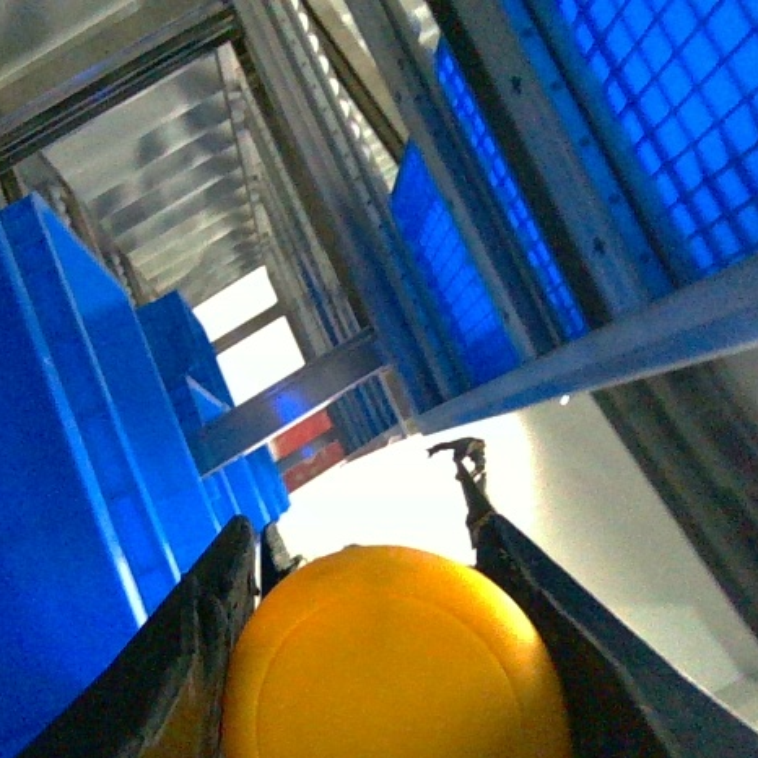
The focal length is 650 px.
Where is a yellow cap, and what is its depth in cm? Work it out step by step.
Location: (387, 662)
Opposite edges: (231, 663), (552, 663)
Span in pixels = 552 - 231 = 321 px
Real span: about 3.6 cm
Distance = focal length * real span / span in pixels = 650 * 3.6 / 321 = 7.3 cm
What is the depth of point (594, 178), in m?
0.312
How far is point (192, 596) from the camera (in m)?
0.076
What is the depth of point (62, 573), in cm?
34.5
